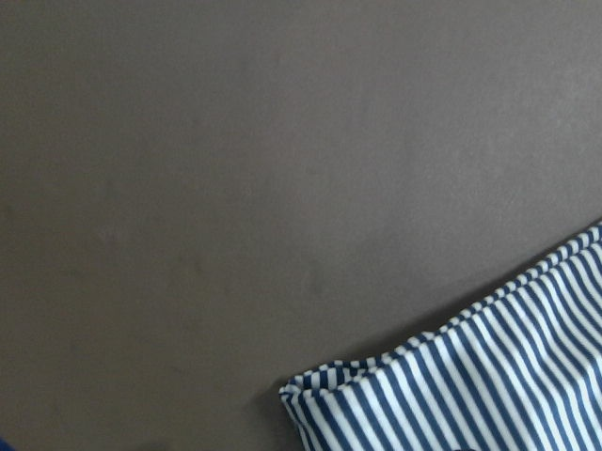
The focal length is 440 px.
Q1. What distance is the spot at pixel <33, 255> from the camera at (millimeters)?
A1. Maybe 152 millimeters.

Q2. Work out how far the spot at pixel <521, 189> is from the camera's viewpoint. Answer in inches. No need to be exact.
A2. 7 inches or so.

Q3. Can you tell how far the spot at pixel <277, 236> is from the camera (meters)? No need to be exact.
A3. Estimated at 0.17 meters.

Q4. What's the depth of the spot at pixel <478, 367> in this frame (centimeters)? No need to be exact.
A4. About 17 centimeters.

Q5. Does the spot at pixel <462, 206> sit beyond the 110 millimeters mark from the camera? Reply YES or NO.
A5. YES

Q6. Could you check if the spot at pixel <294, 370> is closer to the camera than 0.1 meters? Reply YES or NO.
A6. NO

